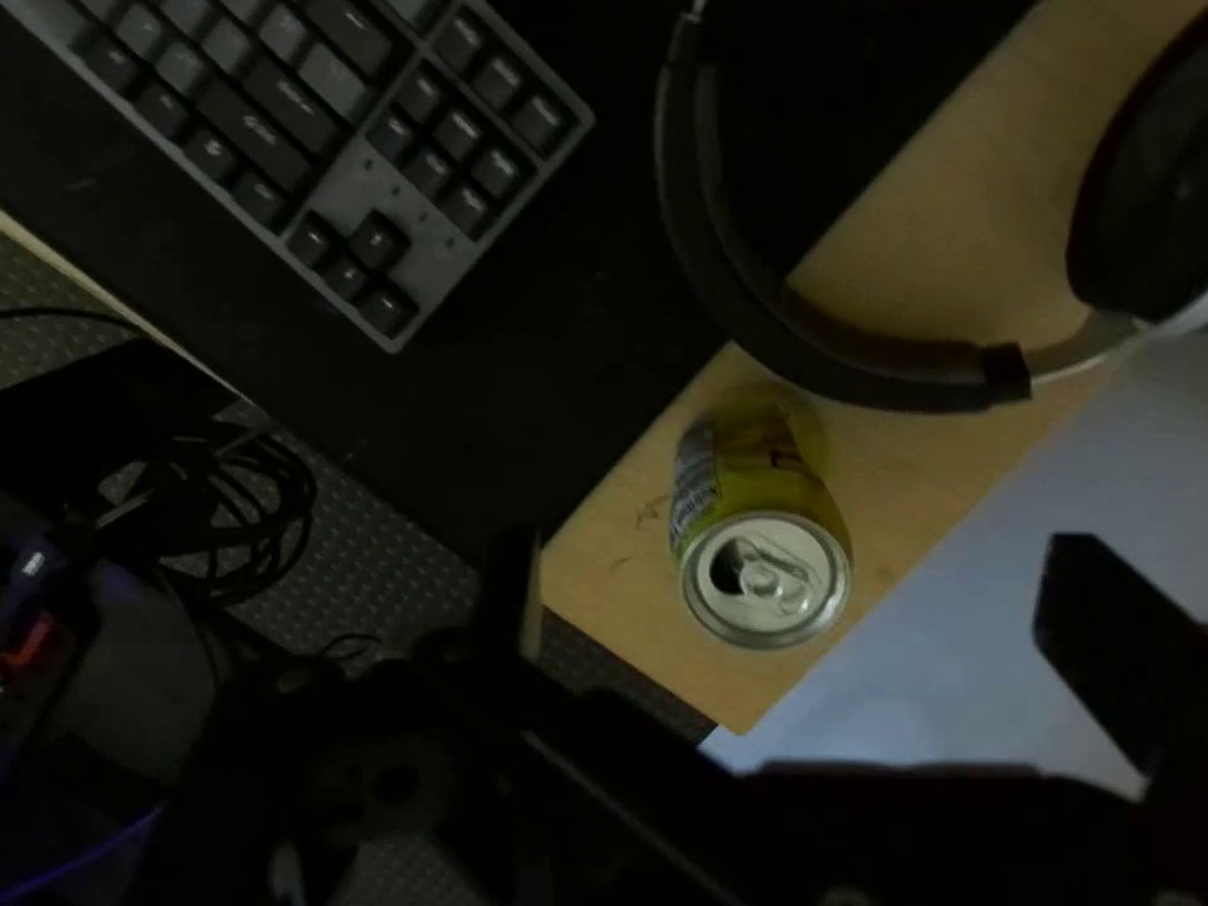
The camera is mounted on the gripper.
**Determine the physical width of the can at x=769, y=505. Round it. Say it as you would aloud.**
Two inches

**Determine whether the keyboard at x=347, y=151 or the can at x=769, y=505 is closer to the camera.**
The can

